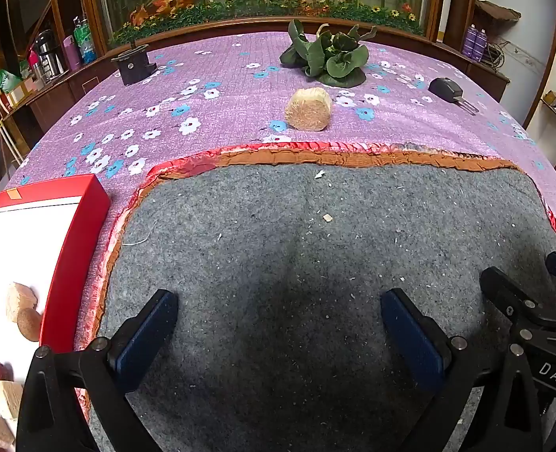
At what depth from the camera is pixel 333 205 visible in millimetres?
134

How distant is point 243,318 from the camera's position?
3.93 inches

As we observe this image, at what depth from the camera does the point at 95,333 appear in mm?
89

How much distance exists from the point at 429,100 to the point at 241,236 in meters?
0.31

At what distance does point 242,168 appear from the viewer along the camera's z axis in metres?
0.15

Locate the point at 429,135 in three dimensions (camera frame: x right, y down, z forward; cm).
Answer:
(14.5, -8.6, 18.8)

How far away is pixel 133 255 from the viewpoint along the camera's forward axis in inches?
4.53

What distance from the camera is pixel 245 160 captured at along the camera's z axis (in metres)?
0.15

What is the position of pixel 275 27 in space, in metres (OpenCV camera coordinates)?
(-0.013, -0.916, 0.847)

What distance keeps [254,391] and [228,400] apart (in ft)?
0.04

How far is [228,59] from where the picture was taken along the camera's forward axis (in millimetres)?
328

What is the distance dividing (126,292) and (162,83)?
12.40 inches

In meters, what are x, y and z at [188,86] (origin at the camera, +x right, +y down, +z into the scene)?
(-0.116, -0.180, 0.263)

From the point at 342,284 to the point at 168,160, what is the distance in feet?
0.50

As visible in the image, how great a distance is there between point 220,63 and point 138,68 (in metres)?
0.15

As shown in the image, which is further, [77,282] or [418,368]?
[77,282]

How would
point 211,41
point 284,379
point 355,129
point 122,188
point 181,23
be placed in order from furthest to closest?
point 181,23 > point 211,41 > point 355,129 > point 122,188 > point 284,379

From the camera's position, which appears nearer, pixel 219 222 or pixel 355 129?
pixel 219 222

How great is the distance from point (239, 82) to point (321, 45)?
112mm

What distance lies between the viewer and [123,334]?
2.66 inches

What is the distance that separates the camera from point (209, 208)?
0.13 metres

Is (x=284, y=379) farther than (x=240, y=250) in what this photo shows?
No

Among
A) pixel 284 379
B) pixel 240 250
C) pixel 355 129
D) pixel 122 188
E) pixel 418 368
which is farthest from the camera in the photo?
pixel 355 129
